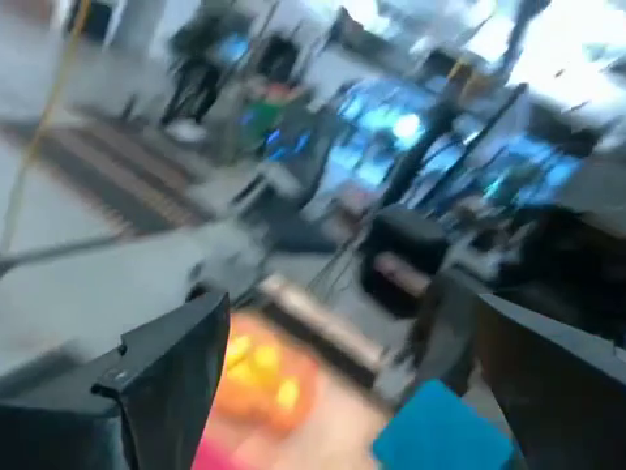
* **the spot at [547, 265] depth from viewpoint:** 0.2 metres.
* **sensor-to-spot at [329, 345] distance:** 0.8 metres.
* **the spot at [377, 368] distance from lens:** 0.8 metres.
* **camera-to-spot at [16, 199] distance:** 2.2 metres.
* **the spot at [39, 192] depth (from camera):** 2.3 metres.
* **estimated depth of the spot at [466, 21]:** 3.9 metres.
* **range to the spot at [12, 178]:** 2.3 metres.
